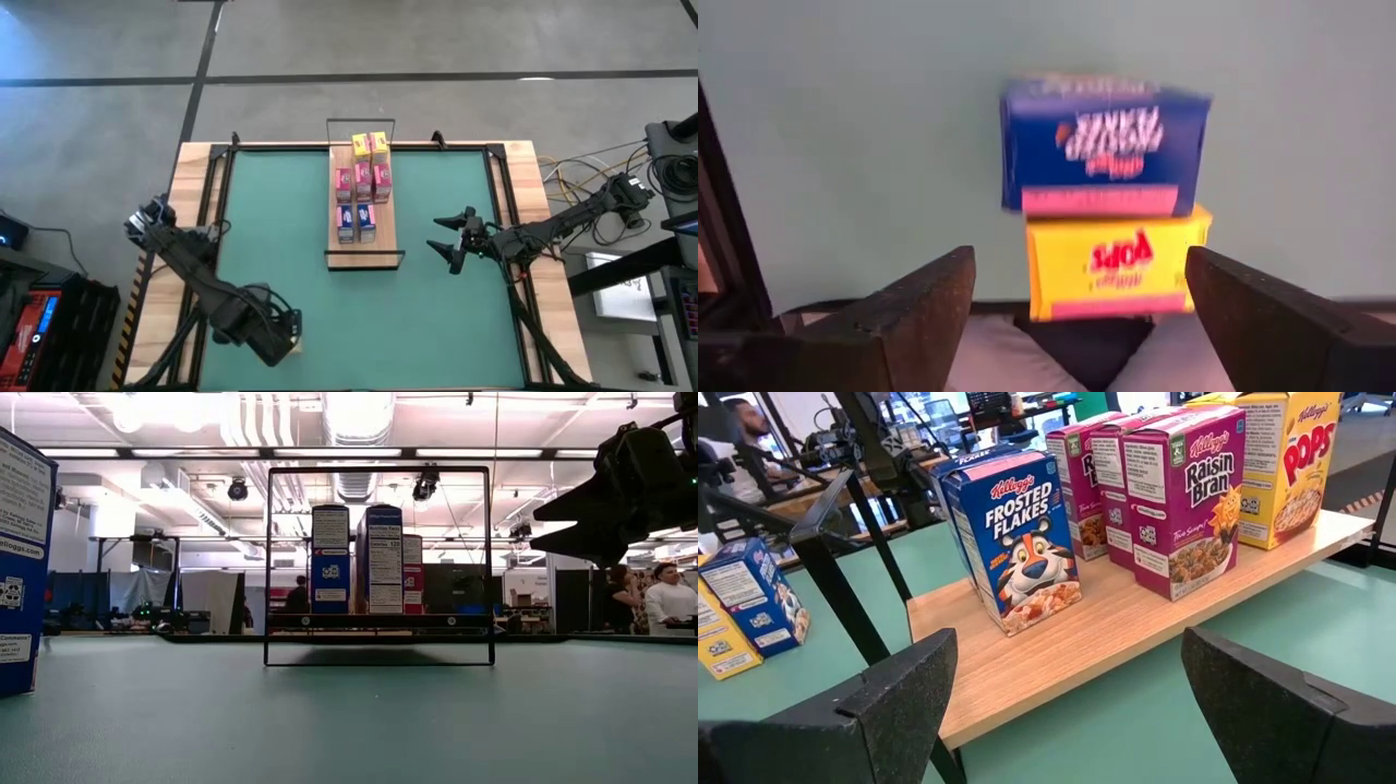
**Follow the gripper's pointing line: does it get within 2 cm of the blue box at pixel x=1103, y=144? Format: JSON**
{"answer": false}

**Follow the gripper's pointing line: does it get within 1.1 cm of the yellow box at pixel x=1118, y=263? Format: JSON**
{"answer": false}

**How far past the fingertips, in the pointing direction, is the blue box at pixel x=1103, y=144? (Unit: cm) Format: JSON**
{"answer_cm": 3}

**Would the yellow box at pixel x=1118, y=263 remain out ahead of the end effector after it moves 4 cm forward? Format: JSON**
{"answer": false}

